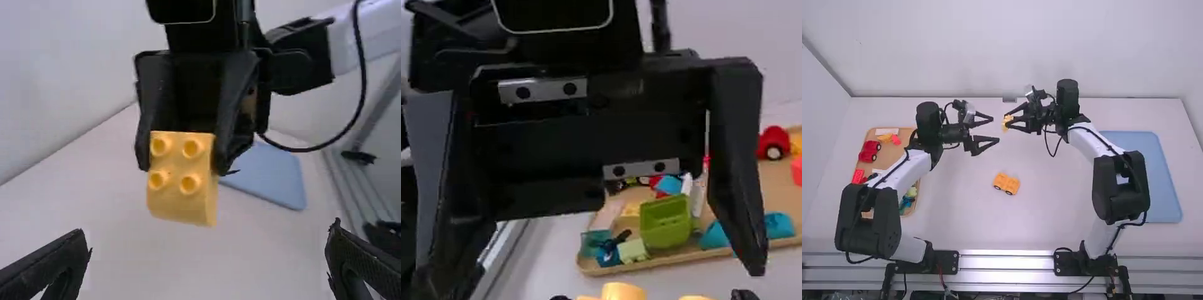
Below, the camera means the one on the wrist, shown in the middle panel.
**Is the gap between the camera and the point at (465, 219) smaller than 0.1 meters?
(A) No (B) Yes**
A

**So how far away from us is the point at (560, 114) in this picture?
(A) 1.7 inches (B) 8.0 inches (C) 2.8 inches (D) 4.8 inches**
B

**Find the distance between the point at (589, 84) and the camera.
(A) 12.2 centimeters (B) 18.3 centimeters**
B

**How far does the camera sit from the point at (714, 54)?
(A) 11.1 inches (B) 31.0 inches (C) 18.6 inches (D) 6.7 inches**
B

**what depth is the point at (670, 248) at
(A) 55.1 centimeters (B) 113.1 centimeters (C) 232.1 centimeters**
A

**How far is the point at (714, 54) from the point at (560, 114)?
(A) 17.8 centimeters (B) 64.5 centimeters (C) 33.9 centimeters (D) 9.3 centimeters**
B

